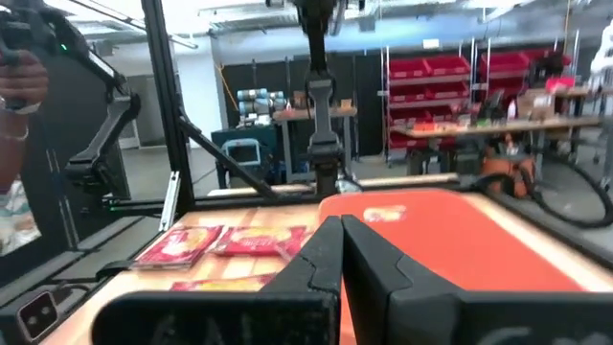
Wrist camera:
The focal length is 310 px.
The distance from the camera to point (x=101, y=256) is 2.37 m.
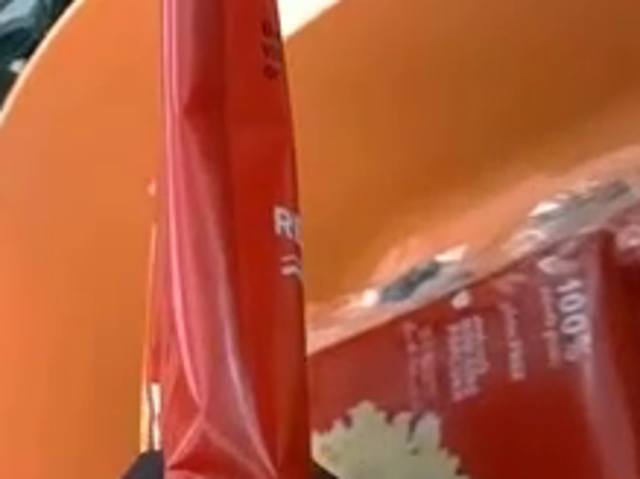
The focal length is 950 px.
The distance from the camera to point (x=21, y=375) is 0.21 m.
